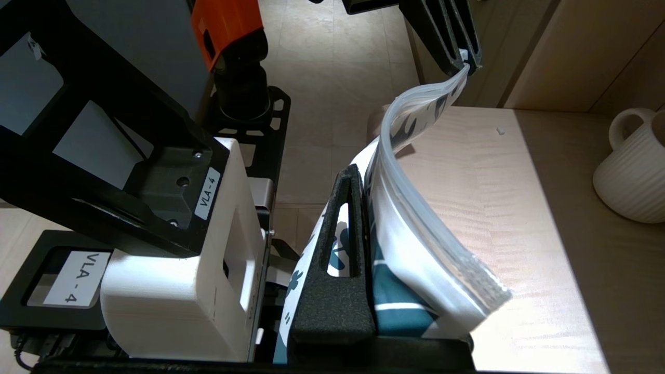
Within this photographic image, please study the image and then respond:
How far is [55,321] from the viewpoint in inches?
14.40

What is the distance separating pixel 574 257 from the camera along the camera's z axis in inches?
14.04

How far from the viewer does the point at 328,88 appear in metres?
1.681

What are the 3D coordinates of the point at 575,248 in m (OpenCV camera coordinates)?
(0.263, 0.068, 0.362)

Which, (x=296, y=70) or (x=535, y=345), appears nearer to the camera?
(x=535, y=345)

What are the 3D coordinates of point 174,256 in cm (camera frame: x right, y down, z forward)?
(-10.0, 4.5, 21.0)

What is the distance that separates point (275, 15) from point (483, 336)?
2.231 meters

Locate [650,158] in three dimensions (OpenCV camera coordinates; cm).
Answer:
(32.0, -2.7, 33.8)

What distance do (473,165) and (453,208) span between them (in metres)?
0.074

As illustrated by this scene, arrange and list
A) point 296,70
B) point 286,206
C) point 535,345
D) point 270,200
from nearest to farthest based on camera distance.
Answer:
point 535,345
point 270,200
point 286,206
point 296,70

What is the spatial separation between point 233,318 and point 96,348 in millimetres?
194

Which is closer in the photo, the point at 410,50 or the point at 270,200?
the point at 270,200

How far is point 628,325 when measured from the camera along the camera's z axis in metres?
0.317

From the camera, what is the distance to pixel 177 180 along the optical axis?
0.747ft

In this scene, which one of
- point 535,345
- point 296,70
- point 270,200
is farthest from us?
point 296,70

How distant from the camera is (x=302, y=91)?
1668mm

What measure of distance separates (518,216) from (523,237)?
2.7 cm

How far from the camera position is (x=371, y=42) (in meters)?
1.897

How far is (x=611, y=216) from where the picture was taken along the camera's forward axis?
387mm

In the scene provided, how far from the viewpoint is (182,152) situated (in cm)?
24.4

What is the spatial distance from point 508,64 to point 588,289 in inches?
12.20

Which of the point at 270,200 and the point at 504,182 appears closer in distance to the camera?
the point at 504,182

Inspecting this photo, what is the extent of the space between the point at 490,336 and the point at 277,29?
2069mm
